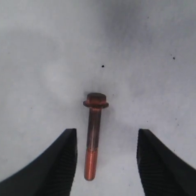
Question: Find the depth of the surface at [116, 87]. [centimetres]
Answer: The camera is separated from the surface at [116, 87] by 17.3 centimetres.

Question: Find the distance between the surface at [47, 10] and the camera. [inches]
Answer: The surface at [47, 10] lies at roughly 6.7 inches from the camera.

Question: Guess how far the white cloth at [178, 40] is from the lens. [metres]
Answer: The z-distance from the camera to the white cloth at [178, 40] is 0.164 metres.

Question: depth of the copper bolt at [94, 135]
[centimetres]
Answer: From the lens, the copper bolt at [94, 135] is about 17.2 centimetres away.

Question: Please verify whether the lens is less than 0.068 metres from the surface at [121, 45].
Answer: no

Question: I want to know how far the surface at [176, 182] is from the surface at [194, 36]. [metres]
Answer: The actual distance between the surface at [176, 182] and the surface at [194, 36] is close to 0.135 metres.

